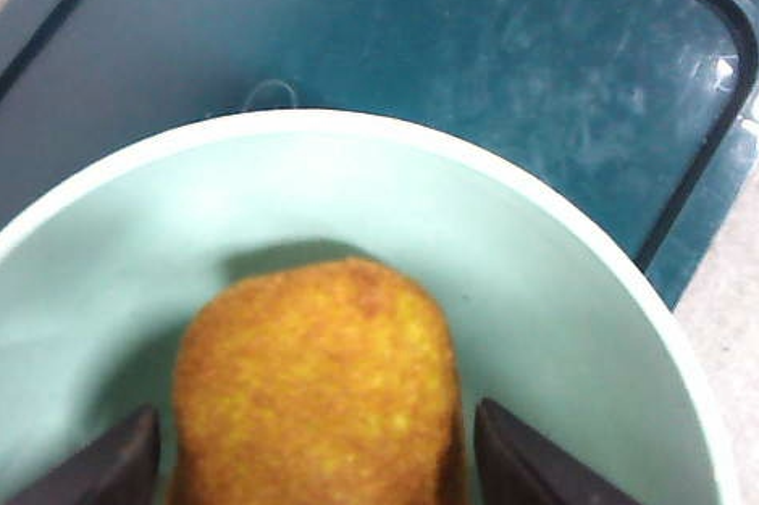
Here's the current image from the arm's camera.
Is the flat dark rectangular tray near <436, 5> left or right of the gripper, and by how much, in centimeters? From here, 2.8cm right.
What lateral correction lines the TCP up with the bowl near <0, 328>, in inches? Probably 2.0in left.
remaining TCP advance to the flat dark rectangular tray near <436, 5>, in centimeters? Approx. 8.4cm.
